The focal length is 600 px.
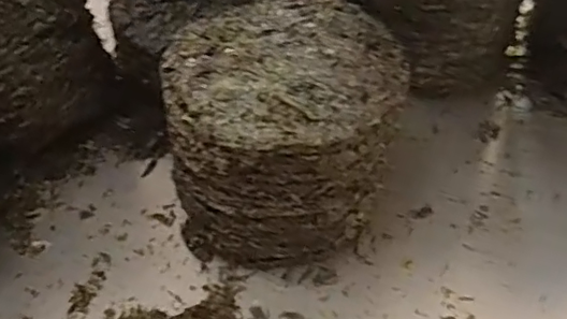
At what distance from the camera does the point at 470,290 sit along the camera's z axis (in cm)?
53.0

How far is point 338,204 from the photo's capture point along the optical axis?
1.632ft

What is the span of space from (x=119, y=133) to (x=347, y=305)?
324mm

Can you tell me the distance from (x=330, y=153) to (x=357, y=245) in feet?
0.506

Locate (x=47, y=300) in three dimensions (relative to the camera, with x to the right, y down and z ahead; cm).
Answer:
(-21.3, 12.7, 54.4)

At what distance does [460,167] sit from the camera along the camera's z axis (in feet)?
2.044

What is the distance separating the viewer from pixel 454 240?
0.565 metres

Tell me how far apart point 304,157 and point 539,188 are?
288mm

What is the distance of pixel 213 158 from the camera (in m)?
0.457

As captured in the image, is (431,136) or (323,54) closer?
(323,54)

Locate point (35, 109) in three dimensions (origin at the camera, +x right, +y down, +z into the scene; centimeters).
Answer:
(-25.5, -5.2, 61.7)

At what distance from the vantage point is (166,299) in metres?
0.538

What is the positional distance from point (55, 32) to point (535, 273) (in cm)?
50.7

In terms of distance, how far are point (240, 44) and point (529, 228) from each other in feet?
1.046

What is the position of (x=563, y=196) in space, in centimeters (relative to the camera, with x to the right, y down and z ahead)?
(27.4, 3.6, 59.2)

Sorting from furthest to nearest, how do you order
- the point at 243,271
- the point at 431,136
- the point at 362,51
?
1. the point at 431,136
2. the point at 243,271
3. the point at 362,51

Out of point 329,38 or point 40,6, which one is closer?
point 329,38

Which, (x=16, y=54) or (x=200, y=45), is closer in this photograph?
(x=200, y=45)

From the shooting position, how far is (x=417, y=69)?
25.95 inches

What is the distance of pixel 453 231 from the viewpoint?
0.571 meters

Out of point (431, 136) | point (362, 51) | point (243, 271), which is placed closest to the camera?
point (362, 51)

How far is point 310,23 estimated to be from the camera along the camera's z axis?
532 mm

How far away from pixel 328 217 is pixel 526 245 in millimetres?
197
